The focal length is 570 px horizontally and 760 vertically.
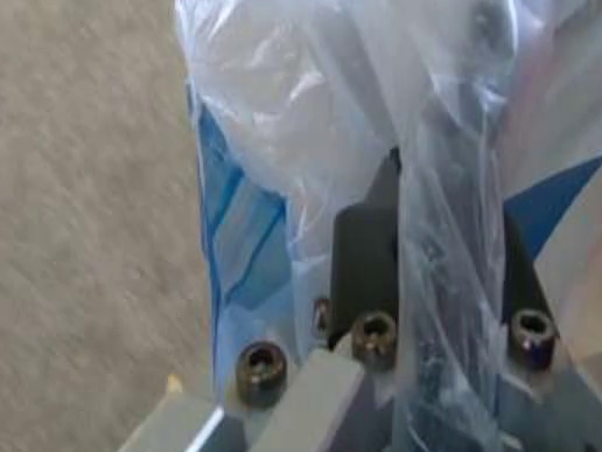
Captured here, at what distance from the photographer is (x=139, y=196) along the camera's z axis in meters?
0.488

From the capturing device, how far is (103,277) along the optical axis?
46.5 centimetres

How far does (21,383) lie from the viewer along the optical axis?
1.422ft

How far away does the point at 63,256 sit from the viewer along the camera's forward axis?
0.462 metres

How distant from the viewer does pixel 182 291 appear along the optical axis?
47.6cm

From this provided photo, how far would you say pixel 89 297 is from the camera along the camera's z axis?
0.458 meters

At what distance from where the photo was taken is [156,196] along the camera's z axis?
491 mm

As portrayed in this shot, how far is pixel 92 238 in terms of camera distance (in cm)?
47.0

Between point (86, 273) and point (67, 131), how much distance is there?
0.093m

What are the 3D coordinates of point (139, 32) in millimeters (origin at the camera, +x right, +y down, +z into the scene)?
(-144, -131, 524)

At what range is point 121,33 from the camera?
0.520 metres

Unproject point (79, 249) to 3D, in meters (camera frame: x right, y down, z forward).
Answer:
(-0.171, 0.013, 0.466)

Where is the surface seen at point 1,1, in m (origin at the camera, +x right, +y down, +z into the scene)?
(-0.250, -0.142, 0.501)
